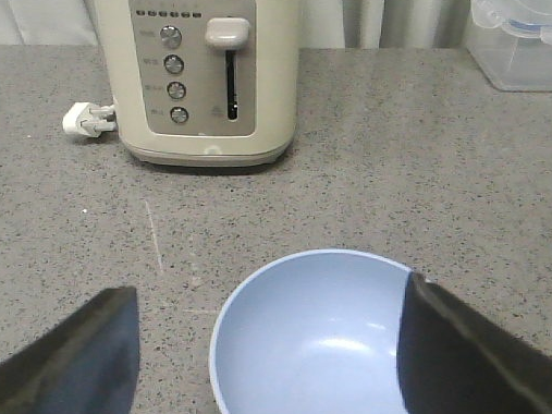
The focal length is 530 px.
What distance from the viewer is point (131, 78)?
0.39 meters

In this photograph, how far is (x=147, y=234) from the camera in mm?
396

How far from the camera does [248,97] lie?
1.294 feet

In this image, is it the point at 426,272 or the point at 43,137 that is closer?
the point at 426,272

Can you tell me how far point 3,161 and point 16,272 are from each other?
138 mm

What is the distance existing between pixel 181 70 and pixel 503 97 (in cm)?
35.6

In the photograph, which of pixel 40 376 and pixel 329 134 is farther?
pixel 329 134

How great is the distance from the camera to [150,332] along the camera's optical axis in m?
0.33

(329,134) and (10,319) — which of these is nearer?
(10,319)

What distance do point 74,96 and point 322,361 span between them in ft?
1.27

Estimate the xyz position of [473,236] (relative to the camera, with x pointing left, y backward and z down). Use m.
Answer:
(-0.147, -0.404, 0.022)

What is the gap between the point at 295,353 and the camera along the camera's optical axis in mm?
311

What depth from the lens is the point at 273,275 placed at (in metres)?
0.30

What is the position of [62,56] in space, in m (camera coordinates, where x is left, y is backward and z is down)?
(0.246, -0.611, -0.174)

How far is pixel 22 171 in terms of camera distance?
449 millimetres

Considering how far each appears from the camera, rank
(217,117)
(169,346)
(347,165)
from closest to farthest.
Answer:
(169,346) → (217,117) → (347,165)

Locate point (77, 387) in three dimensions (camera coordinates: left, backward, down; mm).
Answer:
(30, -82, 27)

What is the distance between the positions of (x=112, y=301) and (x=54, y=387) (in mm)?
26

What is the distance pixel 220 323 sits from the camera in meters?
0.27

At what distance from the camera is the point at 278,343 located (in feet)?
1.01

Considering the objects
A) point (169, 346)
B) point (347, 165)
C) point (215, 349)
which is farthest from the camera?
point (347, 165)

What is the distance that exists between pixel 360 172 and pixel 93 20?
0.38m

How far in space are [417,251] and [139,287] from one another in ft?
0.65
